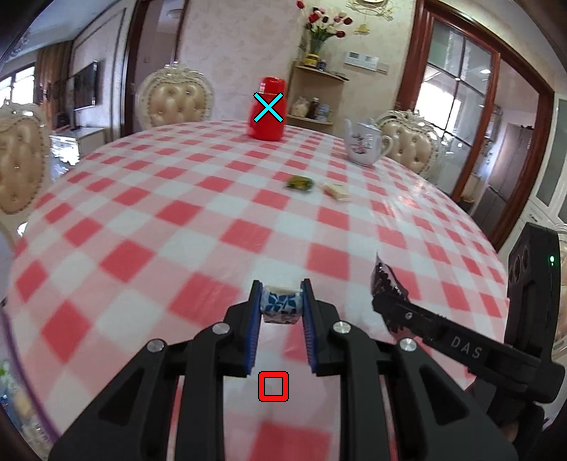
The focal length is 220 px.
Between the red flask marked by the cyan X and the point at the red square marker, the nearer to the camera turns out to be the point at the red square marker.
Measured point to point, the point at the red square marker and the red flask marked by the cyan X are 73.7 cm apart.
